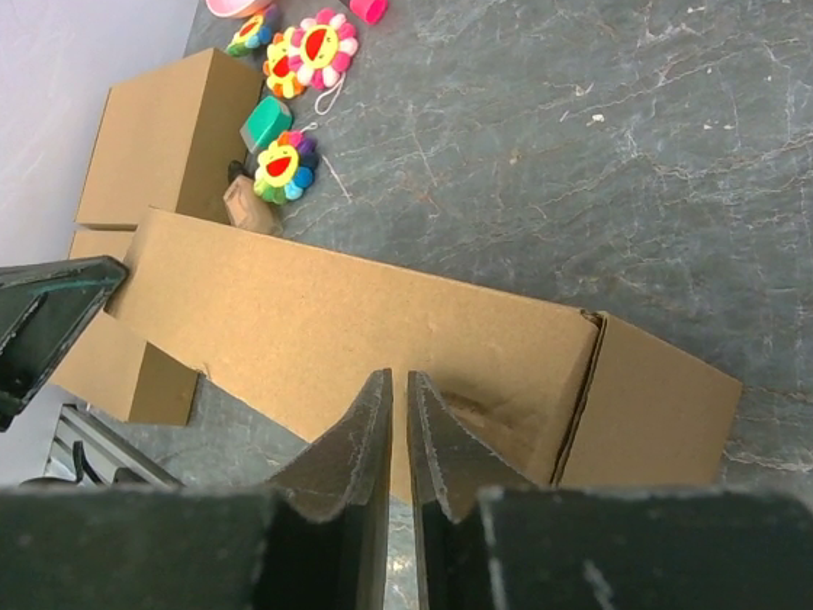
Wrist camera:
1. By how much should the gripper move forward to bring its tips level with the box seen at [340, 334] in centimeters?
approx. 2.8 cm
2. Which way to the box seen at [340, 334] from the tool tip, left or right?
left
